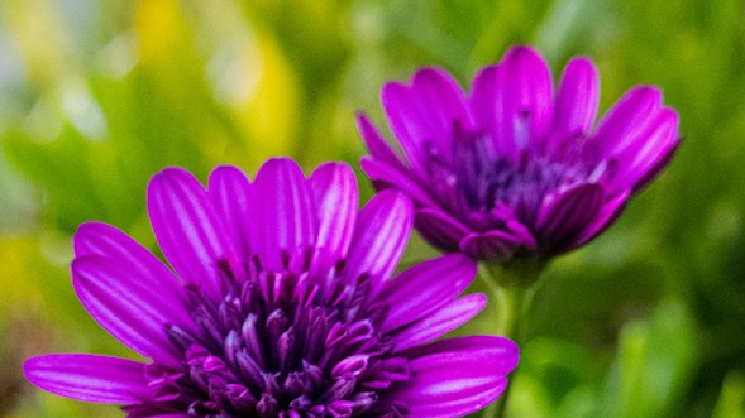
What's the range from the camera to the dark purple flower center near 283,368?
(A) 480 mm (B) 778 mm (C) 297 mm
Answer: C
